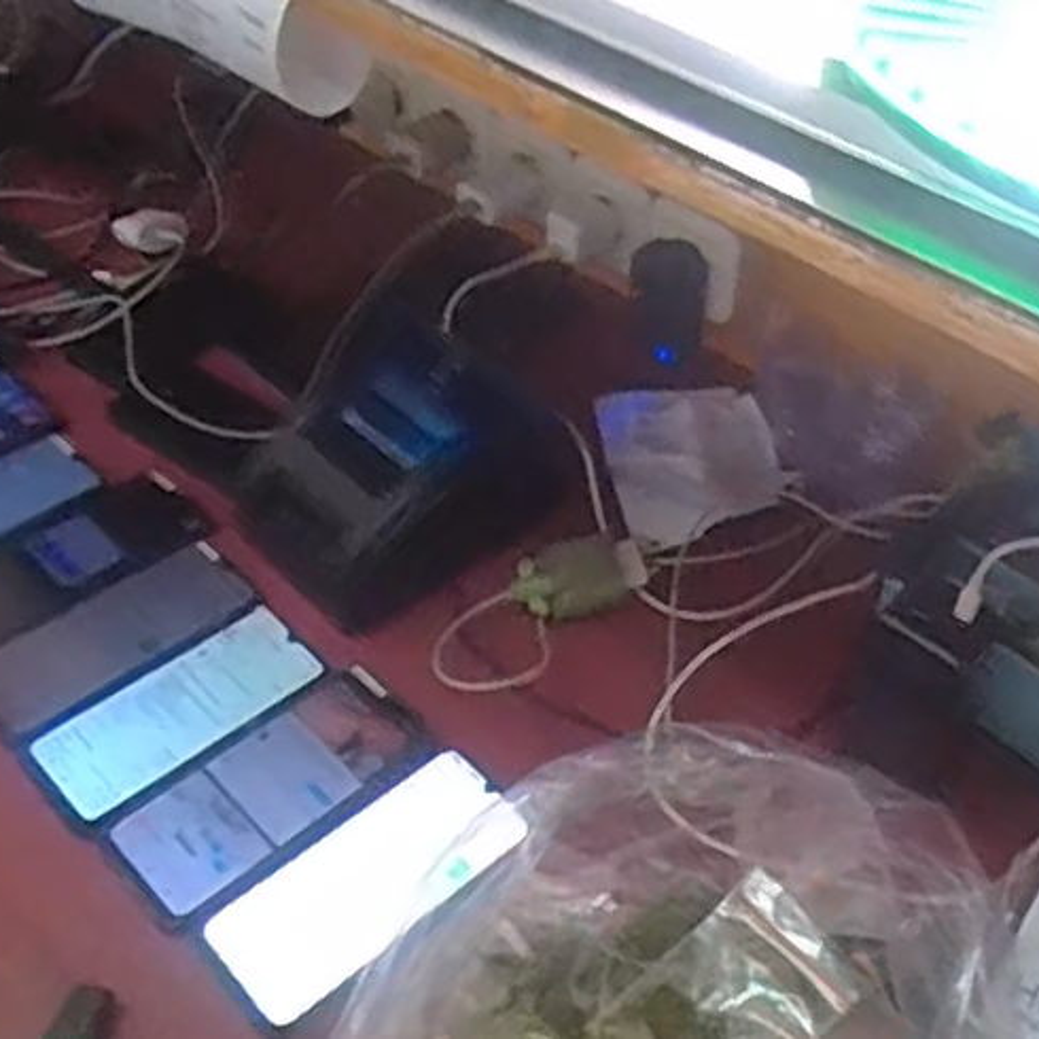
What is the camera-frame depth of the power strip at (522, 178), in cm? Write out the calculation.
Edge pixels: (357, 99), (737, 289)
True size across the line of sight ≈ 32.1 cm
Size in the image = √((737 - 357)² + (289 - 99)²) = 425 px
Focal length ≈ 1270 px
Depth = focal length × true size / size in the image = 1270 × 32.1 / 425 = 95.9 cm
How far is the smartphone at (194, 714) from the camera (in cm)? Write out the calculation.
Edge pixels: (53, 789), (291, 635)
True size across the line of sight ≈ 16.5 cm
Size in the image = √((291 - 53)² + (789 - 635)²) = 283 px
Depth = focal length × true size / size in the image = 1270 × 16.5 / 283 = 74.0 cm
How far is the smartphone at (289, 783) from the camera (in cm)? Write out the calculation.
Edge pixels: (138, 880), (397, 706)
True size across the line of sight ≈ 17.4 cm
Size in the image = √((397 - 138)² + (880 - 706)²) = 312 px
Depth = focal length × true size / size in the image = 1270 × 17.4 / 312 = 70.8 cm
